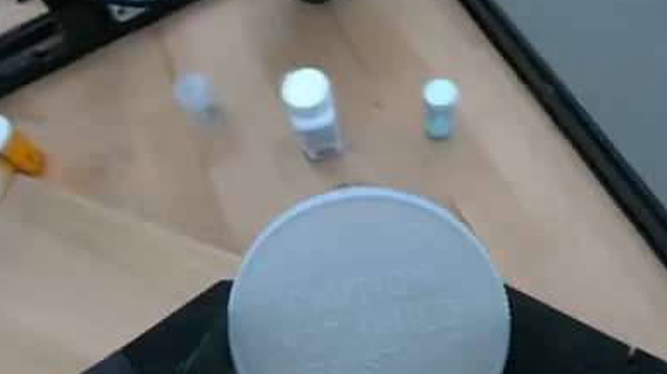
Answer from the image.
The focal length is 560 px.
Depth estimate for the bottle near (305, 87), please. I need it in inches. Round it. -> 18 inches
